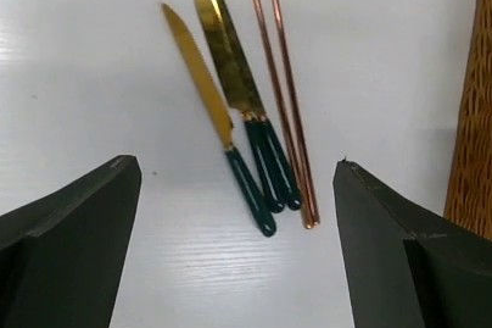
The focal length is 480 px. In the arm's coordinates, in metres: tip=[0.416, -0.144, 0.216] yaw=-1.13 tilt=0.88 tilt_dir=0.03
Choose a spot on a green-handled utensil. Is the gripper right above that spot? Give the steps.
Green-handled utensil: at (205, 83)
Spot straight below the gripper: (117, 114)
Error right in the picture ≈ 0.063 m
Error up in the picture ≈ 0.021 m
Picture right, in the arm's axes = (cos(yaw), sin(yaw)) = (cos(-1.13), sin(-1.13)) = (0.427, -0.904)
Picture up, in the arm's axes = (-sin(yaw), cos(yaw)) = (0.904, 0.427)
Move = error right × picture right + error up × picture up = 0.063 × (0.427, -0.904) + 0.021 × (0.904, 0.427) = (0.046, -0.048) m
Goal = tip + move = (0.416, -0.144) + (0.046, -0.048) = (0.462, -0.192) m
Length of the move = √(0.046² + (-0.048)²) = 0.066 m
Lined up (within 0.02 m)? 0.066 ≥ 0.02, so no
